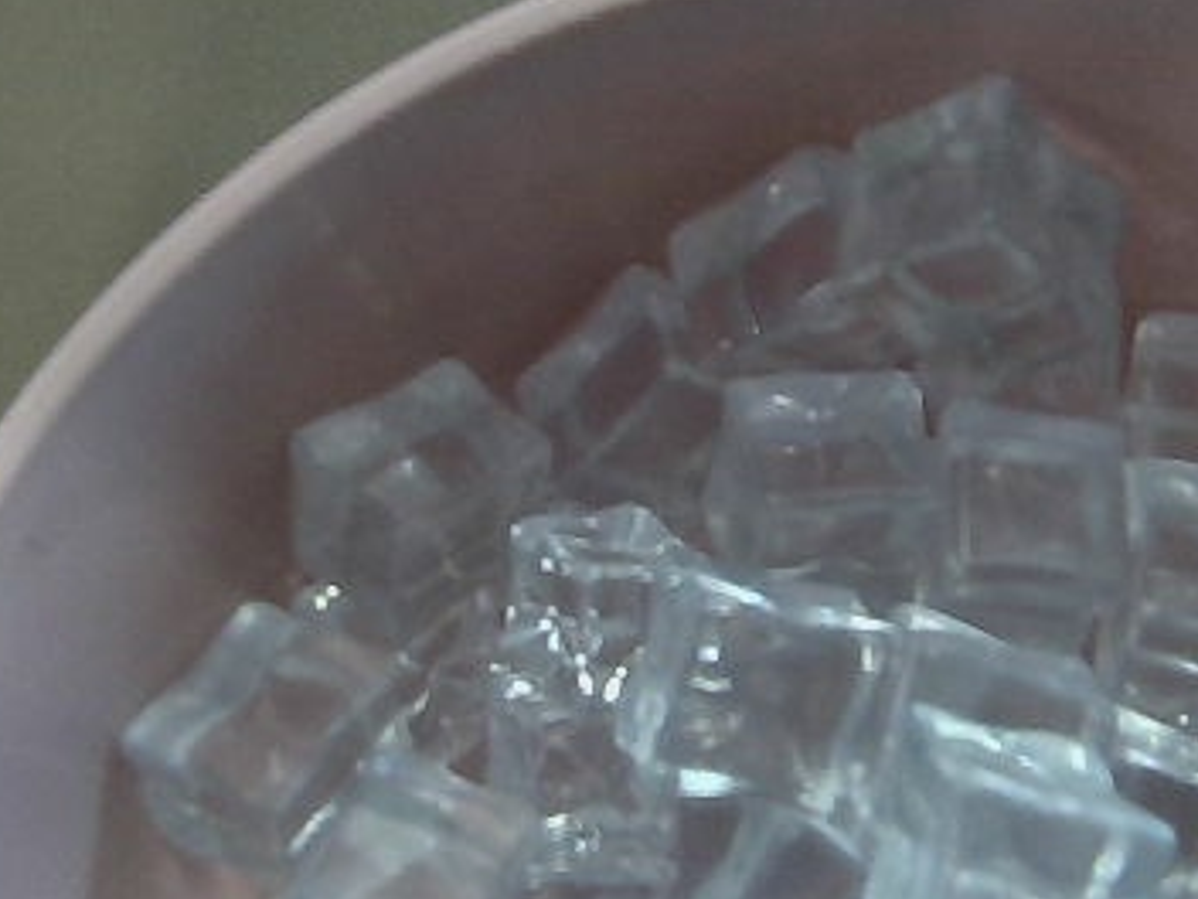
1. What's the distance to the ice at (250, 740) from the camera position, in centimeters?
Approx. 17.6 centimeters
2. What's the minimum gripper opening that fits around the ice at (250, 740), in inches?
Approx. 1.1 inches
